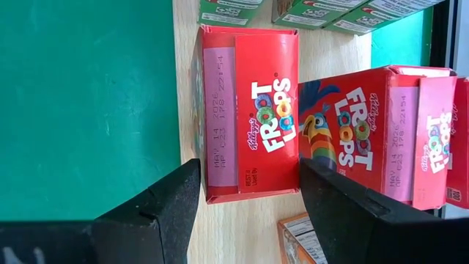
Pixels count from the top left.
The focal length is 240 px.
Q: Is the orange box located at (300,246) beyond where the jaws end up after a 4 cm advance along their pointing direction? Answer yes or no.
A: Yes.
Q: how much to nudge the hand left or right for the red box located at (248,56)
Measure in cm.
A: 0.5 cm left.
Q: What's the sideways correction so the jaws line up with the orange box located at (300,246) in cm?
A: 4.4 cm right.
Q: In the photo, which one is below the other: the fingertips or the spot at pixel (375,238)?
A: The spot at pixel (375,238).
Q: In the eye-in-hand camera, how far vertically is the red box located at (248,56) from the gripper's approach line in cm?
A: 5.1 cm up.
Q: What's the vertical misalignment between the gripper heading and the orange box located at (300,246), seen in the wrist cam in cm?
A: 10.0 cm down.
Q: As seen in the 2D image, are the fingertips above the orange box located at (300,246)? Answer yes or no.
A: Yes.
